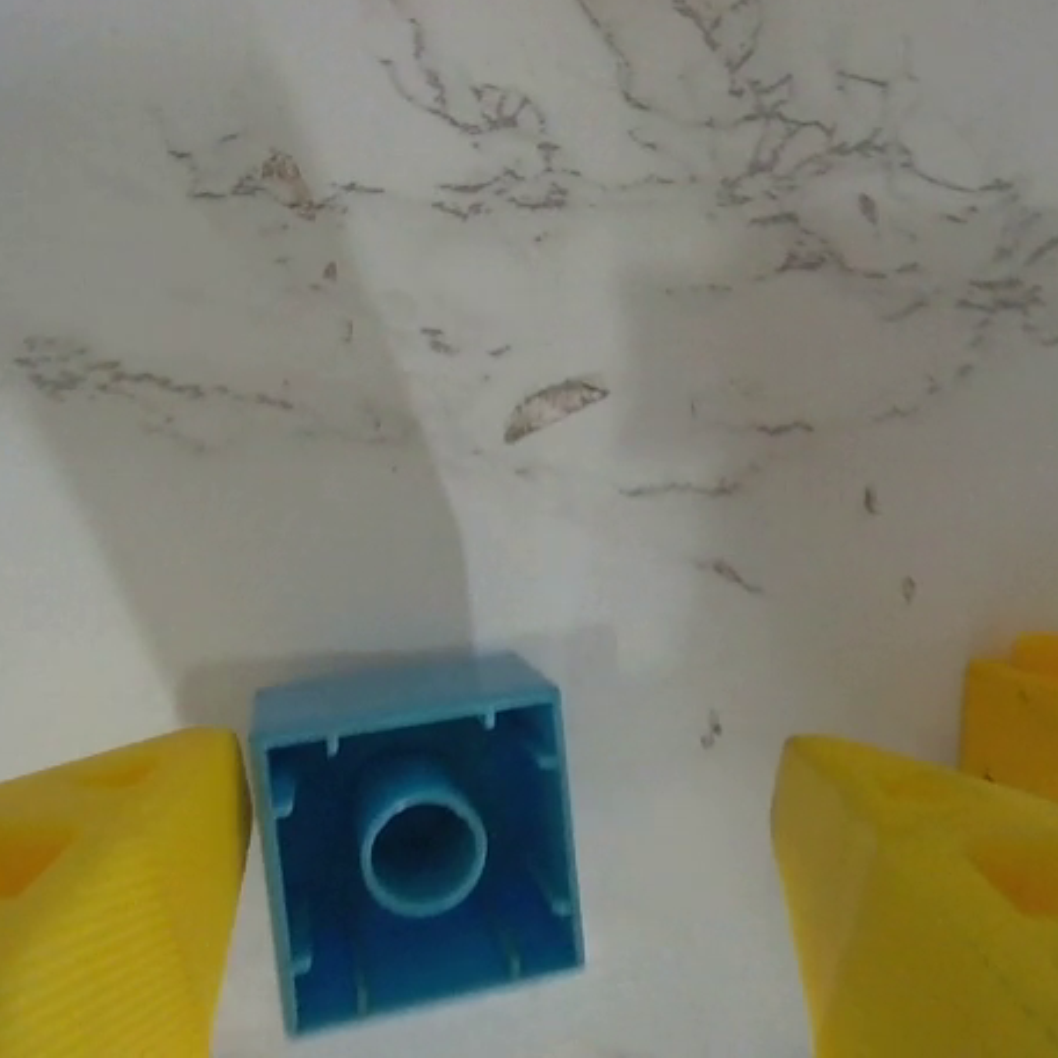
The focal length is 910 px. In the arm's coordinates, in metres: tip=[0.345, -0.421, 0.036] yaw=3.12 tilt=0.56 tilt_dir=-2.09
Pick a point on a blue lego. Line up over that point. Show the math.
Blue lego: at (418, 873)
Where the gripper would land: (500, 766)
Offset right in the image ≈ -0.009 m
Offset up in the image ≈ -0.010 m
Image right, in the arm's axes = (cos(yaw), sin(yaw)) = (cos(3.12), sin(3.12)) = (-1.000, 0.022)
Image up, in the arm's axes = (-sin(yaw), cos(yaw)) = (-0.022, -1.000)
Move = offset right × image right + offset up × image up = -0.009 × (-1.000, 0.022) + (-0.010) × (-0.022, -1.000) = (0.009, 0.010) m
Target = tip + move = (0.345, -0.421) + (0.009, 0.010) = (0.354, -0.411) m
Length of the move = √(0.009² + 0.010²) = 0.013 m
Lined up before the move (within 0.02 m)? 0.013 < 0.02, so yes
